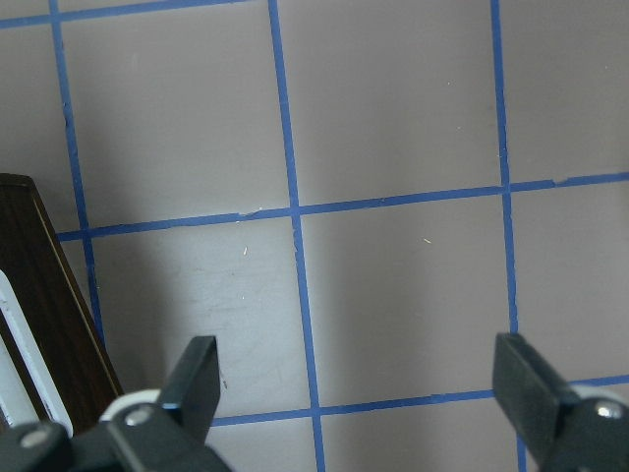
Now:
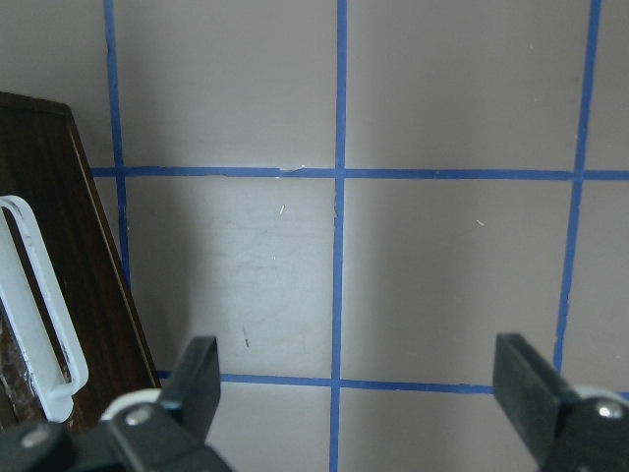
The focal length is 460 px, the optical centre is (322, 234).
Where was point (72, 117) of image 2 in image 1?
[35, 187]
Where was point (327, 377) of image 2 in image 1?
[307, 407]
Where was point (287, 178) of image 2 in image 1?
[247, 221]
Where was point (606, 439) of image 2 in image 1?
on the gripper
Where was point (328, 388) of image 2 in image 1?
[309, 419]
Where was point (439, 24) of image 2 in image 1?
[366, 71]
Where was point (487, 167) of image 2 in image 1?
[426, 191]
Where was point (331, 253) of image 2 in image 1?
[296, 286]
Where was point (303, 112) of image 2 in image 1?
[254, 160]
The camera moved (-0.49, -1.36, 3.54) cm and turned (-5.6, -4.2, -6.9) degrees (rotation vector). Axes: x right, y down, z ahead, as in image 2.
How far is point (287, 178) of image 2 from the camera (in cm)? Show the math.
In image 1: (247, 221)
Lens distortion: small
Corrected for the turn = (247, 221) rotated by (5.6, 4.2, 6.9) degrees = (286, 169)
Shift in y = 169 - 178 = -9 px, too small to triangulate
Estimated depth: about 47.9 cm
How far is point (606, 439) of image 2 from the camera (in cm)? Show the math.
In image 1: it moves with the camera, so can't triangulate
Estimated depth: about 9.0 cm
